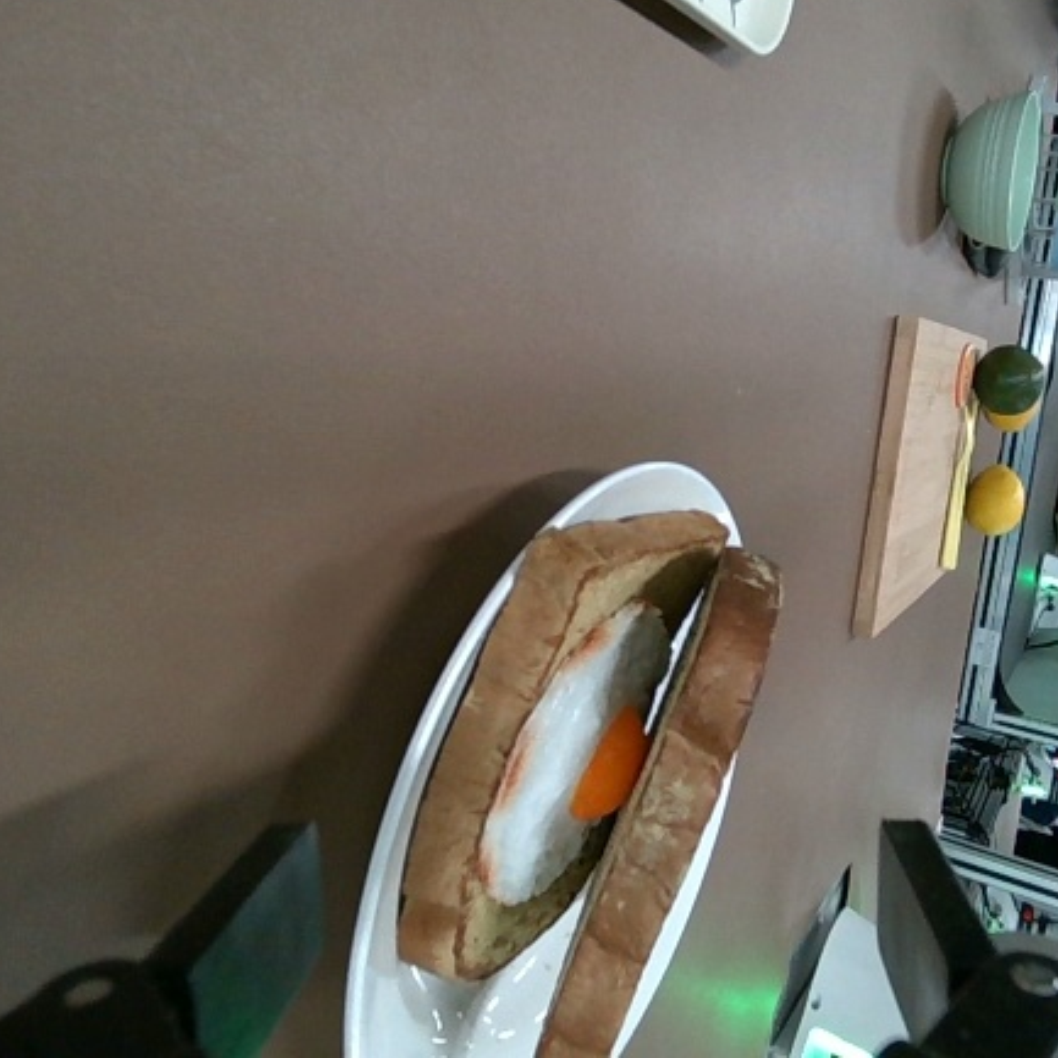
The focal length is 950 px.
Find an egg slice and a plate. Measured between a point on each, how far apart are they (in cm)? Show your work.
Egg slice: pixel (616, 665), depth ≈ 25.5 cm
Plate: pixel (404, 1010), depth ≈ 24.4 cm
Gap across the image ≈ 10.4 cm
Depth gap = 25.5 - 24.4 = 1.1 cm
Distance = √(gap across the image² + depth gap²) = √(10.4² + 1.1²) = 10.5 cm
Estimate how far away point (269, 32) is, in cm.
18.3
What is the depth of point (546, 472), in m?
0.30
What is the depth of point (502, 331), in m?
0.27
